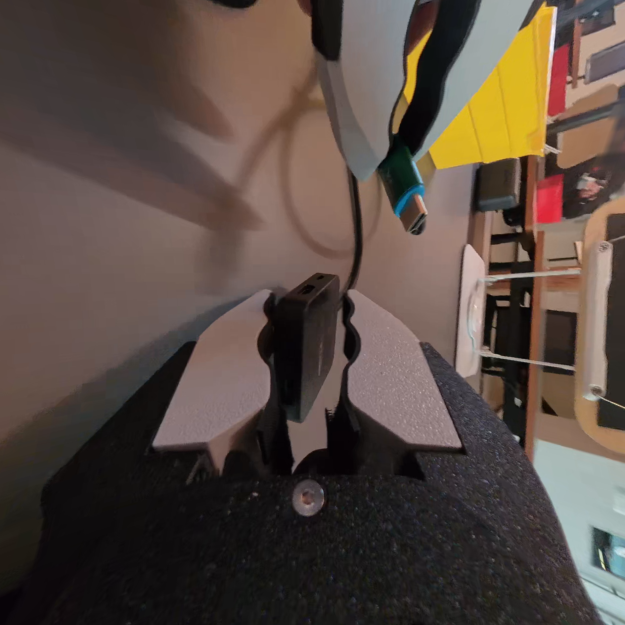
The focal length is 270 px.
Roughly how far is the point at (93, 237) from the point at (463, 43) in the actual scene? In meters, please.
0.14 metres.

Roughly how far is the point at (330, 42) from the point at (234, 462) in the actual scene? In meters, please.
0.11 metres.

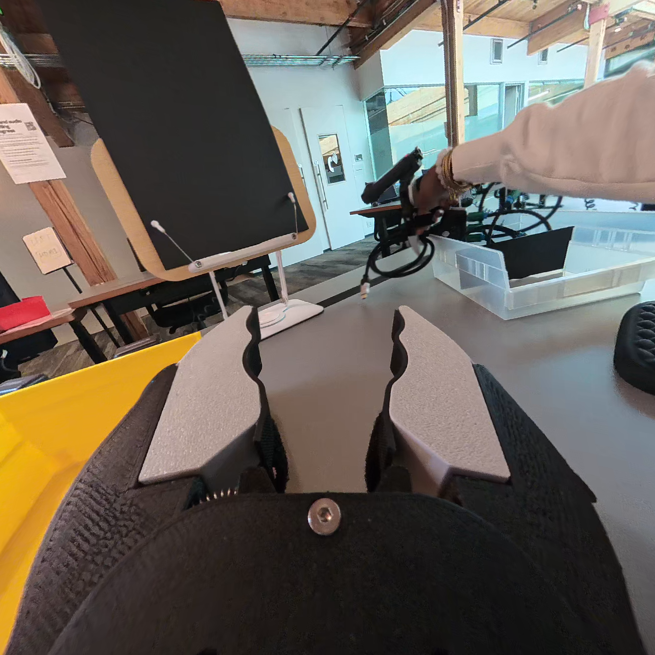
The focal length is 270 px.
Roughly how far is the point at (485, 241) from the point at (307, 445) in the actual scene? In meters, please.
0.49 metres.

Roughly how far is the point at (322, 30) from the point at (618, 244) in the actual scene? In meters, please.
6.14 metres.

